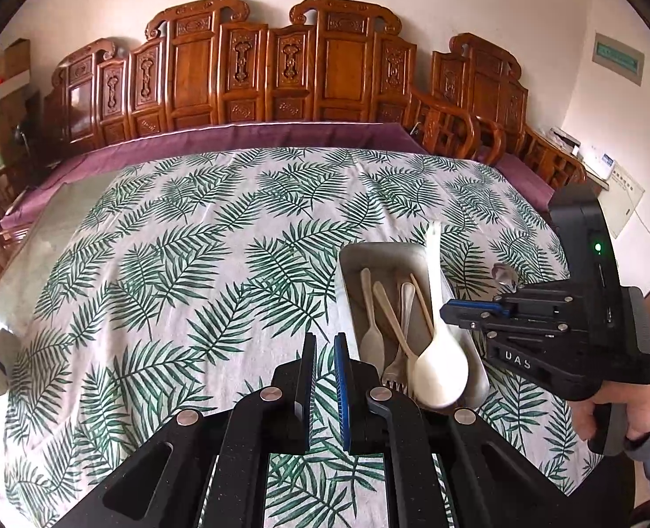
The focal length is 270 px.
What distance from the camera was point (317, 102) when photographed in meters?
1.09

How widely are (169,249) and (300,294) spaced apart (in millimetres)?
213

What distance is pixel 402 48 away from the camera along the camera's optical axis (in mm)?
959

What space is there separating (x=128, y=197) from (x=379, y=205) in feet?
1.68

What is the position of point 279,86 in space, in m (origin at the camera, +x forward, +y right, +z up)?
(1.023, -0.204, 0.805)

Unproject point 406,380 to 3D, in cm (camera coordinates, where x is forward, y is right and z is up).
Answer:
(24.7, 8.2, -11.6)

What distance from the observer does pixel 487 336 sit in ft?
0.49

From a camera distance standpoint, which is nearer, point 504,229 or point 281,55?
point 504,229

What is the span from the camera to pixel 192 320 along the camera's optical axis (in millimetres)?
284

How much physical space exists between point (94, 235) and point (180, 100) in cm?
96.7

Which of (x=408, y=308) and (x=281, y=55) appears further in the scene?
(x=281, y=55)

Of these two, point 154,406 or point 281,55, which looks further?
point 281,55

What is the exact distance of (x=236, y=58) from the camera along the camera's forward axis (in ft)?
3.01

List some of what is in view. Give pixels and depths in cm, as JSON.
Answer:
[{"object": "palm-leaf-patterned worktop", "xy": [158, 282], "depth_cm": 31.5}]

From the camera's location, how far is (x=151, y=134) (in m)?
1.02

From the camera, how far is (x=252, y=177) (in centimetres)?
50.7

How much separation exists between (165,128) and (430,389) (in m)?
1.42

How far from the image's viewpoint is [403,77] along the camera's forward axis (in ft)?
3.45
